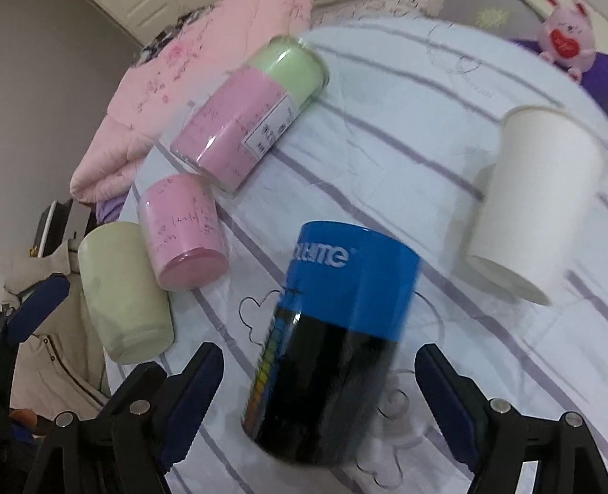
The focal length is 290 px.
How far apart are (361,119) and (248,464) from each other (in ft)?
0.89

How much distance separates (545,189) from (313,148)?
0.17m

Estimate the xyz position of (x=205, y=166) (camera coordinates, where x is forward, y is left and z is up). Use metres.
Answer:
(0.194, 0.070, 0.058)

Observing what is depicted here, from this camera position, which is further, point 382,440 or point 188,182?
point 188,182

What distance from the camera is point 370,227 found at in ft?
0.60

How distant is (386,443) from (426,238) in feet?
0.41

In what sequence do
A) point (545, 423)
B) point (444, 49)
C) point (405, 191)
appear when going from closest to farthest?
point (545, 423)
point (405, 191)
point (444, 49)

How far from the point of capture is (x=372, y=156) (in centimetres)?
20.0

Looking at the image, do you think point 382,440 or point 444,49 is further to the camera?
point 444,49

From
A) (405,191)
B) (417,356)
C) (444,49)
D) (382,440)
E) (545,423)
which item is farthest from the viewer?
(444,49)

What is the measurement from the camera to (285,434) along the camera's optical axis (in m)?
0.10

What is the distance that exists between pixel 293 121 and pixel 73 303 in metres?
0.77

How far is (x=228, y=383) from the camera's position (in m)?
0.19

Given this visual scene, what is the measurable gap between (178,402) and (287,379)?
0.163ft

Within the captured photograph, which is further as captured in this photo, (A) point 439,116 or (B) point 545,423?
(A) point 439,116

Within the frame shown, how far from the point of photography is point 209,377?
0.320ft

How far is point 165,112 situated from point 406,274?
0.81m

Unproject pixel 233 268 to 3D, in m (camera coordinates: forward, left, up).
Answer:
(0.217, 0.054, -0.016)

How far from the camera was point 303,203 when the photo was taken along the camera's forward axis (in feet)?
0.69

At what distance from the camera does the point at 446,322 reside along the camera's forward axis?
0.478ft

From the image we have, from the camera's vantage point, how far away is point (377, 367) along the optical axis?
11.5 cm

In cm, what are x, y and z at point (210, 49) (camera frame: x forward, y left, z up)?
(74.8, 30.6, 64.3)

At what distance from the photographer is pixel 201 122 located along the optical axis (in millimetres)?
194
